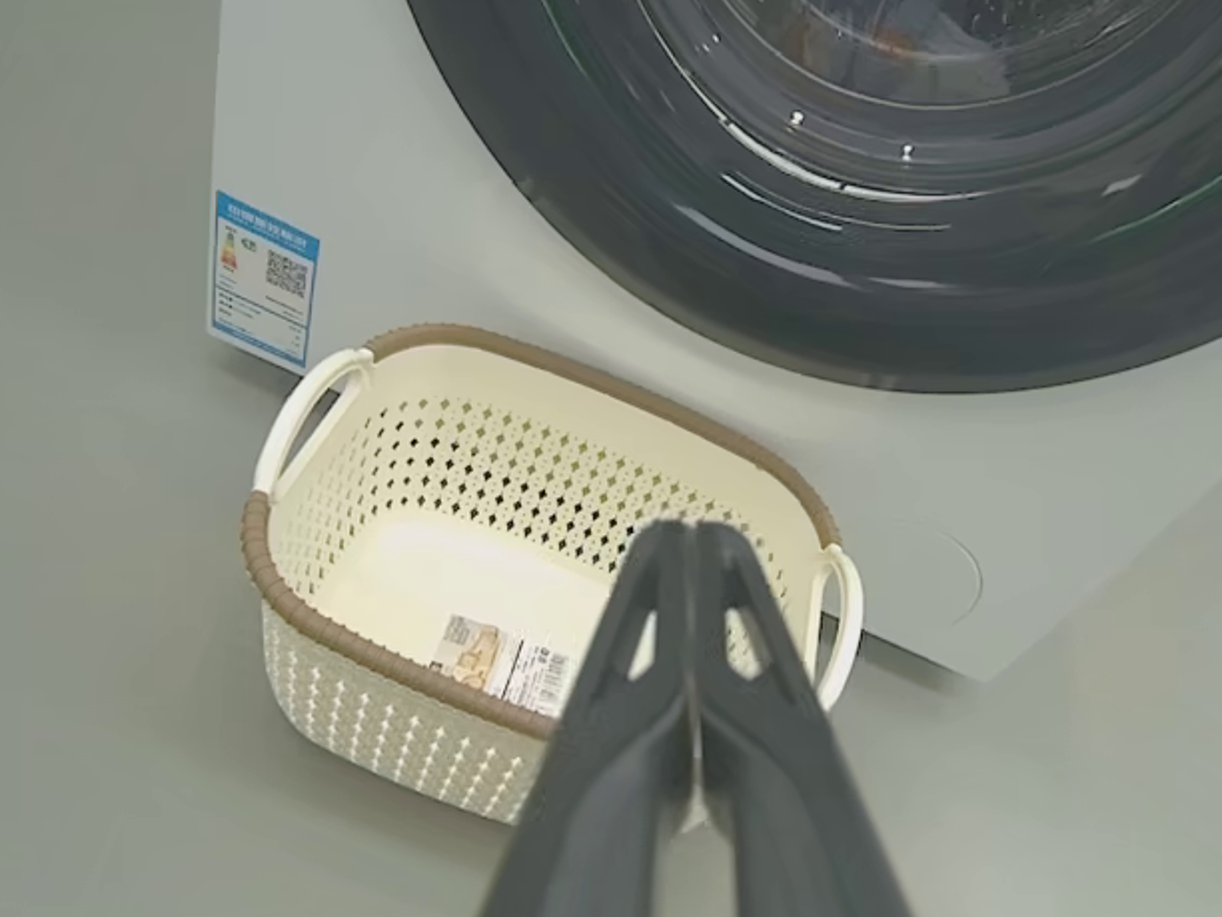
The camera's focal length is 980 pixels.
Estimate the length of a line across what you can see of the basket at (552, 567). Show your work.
True size ≈ 24.2 cm
Edge pixels: (457, 803), (627, 385)
Apparent size = √((627 - 457)² + (803 - 385)²) = 451 px
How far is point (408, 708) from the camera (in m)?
0.430
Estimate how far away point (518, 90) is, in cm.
44.0
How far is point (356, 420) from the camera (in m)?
0.549
